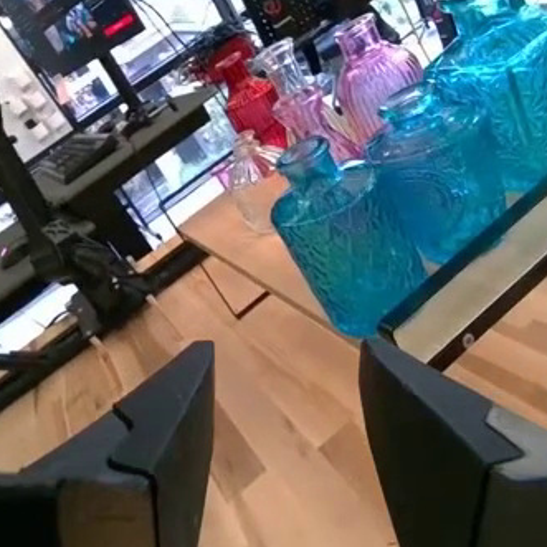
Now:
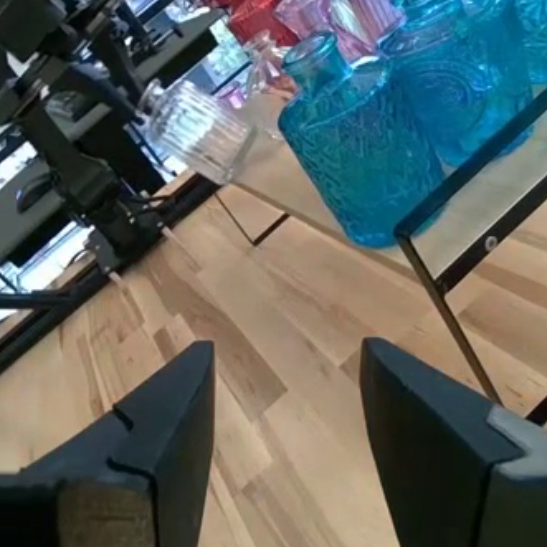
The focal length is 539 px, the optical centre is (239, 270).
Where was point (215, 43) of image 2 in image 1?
[207, 118]
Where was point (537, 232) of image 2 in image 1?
[515, 324]
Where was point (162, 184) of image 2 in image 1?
[148, 250]
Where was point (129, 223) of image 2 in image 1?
[114, 289]
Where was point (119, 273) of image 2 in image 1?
[100, 338]
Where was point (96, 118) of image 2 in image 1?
[87, 182]
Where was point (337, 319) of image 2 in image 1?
[318, 399]
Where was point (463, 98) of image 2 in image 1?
[443, 202]
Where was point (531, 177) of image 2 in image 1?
[505, 279]
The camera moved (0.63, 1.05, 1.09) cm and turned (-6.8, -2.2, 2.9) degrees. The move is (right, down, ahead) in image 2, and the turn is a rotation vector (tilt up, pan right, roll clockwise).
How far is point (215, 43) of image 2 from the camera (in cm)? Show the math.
In image 1: (207, 118)
Lens distortion: small
Without the rotation = (207, 118) rotated by (6.8, 2.2, -2.9) degrees = (217, 48)
Parallax in y = 48 - 43 = 5 px, too small to triangulate
Estimated depth ≈ 122.5 cm
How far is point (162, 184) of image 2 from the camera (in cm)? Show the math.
In image 1: (148, 250)
Lens distortion: small
Without the rotation = (148, 250) rotated by (6.8, 2.2, -2.9) degrees = (166, 190)
Parallax in y = 190 - 184 = 6 px, too small to triangulate
Estimated depth ≈ 125.8 cm
